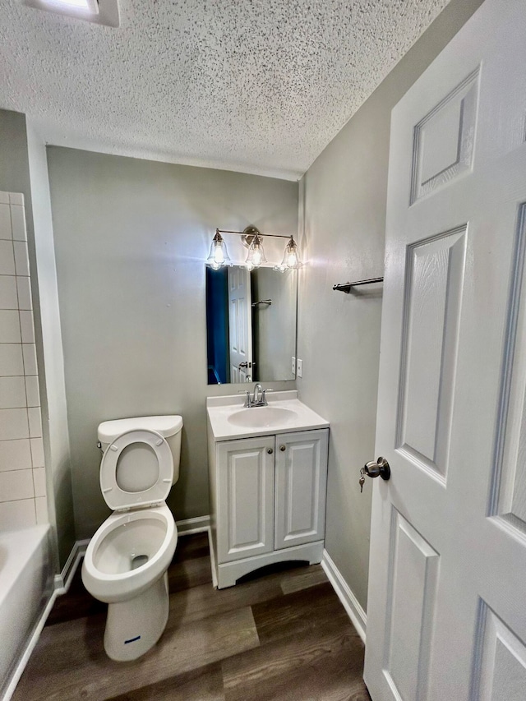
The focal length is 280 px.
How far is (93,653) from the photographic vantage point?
1191 millimetres

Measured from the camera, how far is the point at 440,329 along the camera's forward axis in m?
0.66

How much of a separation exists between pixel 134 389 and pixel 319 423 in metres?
1.12

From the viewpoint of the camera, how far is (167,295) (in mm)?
1711

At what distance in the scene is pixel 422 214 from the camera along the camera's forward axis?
714 mm

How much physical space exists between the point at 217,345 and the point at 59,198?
117 centimetres

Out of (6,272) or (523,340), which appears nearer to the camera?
(523,340)

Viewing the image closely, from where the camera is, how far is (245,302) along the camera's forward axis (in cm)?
185

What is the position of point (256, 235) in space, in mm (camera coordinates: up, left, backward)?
(713, 38, -1734)

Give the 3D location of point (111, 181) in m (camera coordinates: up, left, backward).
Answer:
(0.96, 0.86, -1.58)

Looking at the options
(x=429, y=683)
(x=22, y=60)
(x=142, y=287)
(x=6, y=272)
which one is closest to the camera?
(x=429, y=683)

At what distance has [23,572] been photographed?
1.19m

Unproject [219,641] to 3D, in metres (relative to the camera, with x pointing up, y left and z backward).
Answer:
(-1.29, 0.19, -1.24)

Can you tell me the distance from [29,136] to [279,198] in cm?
131

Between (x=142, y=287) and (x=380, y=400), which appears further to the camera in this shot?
(x=142, y=287)

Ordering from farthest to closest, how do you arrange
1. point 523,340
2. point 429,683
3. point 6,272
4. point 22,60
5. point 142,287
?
point 142,287 > point 6,272 > point 22,60 > point 429,683 > point 523,340

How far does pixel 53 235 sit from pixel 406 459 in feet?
6.40

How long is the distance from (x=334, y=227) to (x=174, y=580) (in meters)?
2.09

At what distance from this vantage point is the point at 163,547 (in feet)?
4.07

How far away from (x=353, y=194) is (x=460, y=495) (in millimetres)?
1223

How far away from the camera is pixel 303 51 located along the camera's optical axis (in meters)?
0.96

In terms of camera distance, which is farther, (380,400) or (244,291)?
(244,291)

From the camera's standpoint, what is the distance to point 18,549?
128cm
